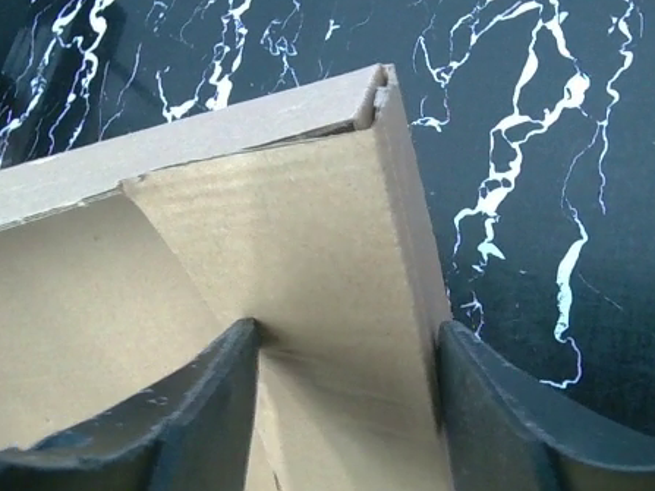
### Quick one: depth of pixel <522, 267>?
About 262 millimeters from the camera.

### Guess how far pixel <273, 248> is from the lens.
I'd say 131 millimeters.

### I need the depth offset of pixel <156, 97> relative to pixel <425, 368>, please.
By about 276 millimeters.

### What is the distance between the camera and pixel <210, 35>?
I'd estimate 413 millimeters.

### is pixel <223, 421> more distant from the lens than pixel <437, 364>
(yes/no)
no

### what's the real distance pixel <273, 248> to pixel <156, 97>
About 316 millimeters apart.

